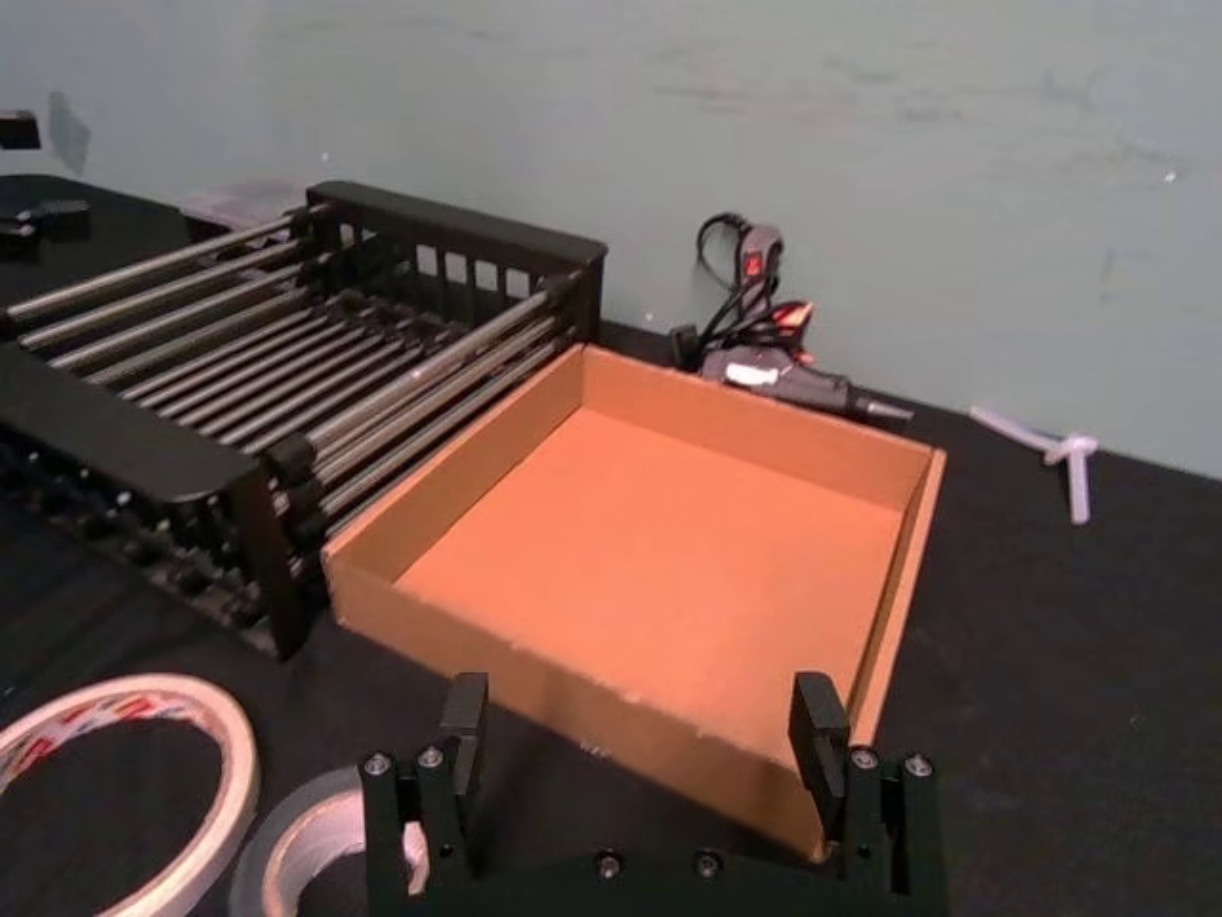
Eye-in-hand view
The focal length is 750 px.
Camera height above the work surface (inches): 9.2
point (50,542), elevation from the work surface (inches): 0.0
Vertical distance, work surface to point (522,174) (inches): 3.5
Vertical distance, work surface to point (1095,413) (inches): 0.9
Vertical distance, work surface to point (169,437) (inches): 3.5
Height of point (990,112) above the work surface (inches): 6.6
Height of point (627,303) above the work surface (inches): 0.6
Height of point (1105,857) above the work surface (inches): 0.0
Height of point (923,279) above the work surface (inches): 3.1
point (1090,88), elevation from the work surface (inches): 7.2
